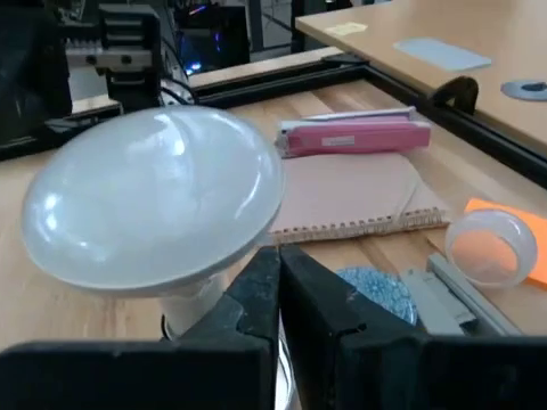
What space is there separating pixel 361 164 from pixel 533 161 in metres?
0.160

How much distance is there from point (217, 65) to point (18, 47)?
2.315 metres

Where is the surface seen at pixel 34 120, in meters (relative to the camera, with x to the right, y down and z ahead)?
(-0.121, -0.043, 0.179)

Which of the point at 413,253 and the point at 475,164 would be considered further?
the point at 475,164

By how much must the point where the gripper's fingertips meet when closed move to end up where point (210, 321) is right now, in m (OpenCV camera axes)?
(-0.013, 0.002, -0.046)

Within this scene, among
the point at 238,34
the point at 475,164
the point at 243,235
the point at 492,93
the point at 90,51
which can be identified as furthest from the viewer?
the point at 238,34

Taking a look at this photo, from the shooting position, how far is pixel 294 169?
40.3cm

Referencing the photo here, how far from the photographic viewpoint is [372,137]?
411 mm

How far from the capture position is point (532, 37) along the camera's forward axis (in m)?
0.732

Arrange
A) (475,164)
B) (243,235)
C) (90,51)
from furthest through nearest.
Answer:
(475,164) > (90,51) > (243,235)

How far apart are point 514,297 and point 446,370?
29.1 cm

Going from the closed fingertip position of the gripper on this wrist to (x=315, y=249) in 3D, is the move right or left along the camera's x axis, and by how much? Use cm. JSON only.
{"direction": "right", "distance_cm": 3.3}

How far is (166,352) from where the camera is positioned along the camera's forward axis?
3.4cm

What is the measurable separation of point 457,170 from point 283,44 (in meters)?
2.858

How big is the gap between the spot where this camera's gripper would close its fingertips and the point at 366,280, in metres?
0.152

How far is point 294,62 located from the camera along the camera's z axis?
0.681m

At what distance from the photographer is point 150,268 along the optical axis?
102 millimetres

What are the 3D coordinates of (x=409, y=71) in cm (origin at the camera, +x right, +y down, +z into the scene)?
(22.8, -22.6, 64.1)

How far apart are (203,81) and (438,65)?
15.82 inches

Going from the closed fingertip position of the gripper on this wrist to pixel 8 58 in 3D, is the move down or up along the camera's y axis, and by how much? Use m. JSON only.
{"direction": "up", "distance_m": 0.086}

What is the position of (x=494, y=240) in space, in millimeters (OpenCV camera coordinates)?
(151, 25, 267)

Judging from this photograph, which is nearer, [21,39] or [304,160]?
[21,39]

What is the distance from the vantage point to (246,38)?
2.367 metres

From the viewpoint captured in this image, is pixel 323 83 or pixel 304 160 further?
pixel 323 83

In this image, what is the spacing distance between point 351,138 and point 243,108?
0.210 metres

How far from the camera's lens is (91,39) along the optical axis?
20.7 centimetres

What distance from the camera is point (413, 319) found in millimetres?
223
